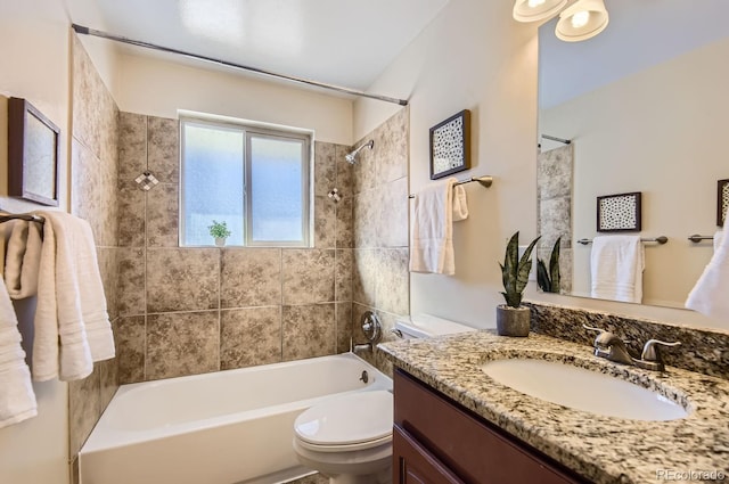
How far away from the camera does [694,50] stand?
81 centimetres

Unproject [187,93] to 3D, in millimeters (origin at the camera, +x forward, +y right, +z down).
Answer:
(2254, -1221, -1021)

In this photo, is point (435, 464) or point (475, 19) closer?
point (435, 464)

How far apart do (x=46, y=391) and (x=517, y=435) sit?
152 centimetres

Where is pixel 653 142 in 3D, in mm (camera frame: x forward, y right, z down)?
(883, 780, -268)

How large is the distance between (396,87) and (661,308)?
1.83 metres

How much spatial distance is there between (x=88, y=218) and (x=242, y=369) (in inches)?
53.4

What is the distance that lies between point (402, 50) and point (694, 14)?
4.86ft

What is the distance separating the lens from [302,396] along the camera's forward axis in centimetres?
243

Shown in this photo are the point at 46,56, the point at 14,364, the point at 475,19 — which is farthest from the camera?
the point at 475,19

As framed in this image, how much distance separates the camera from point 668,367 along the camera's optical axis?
0.81 meters

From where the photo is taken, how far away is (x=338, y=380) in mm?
2490

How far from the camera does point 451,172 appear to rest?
1.63 meters

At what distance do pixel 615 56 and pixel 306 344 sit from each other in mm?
2393

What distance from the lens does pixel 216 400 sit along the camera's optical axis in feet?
7.27

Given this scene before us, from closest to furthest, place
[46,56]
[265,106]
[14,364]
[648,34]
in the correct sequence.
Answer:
1. [14,364]
2. [648,34]
3. [46,56]
4. [265,106]

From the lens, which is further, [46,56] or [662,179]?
[46,56]

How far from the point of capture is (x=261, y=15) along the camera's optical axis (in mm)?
1729

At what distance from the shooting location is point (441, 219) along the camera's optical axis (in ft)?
5.06

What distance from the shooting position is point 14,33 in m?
0.98

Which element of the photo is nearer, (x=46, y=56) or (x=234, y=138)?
(x=46, y=56)

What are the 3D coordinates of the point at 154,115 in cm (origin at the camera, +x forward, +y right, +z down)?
(216, -139, -84)

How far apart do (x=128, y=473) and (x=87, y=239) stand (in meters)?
1.08
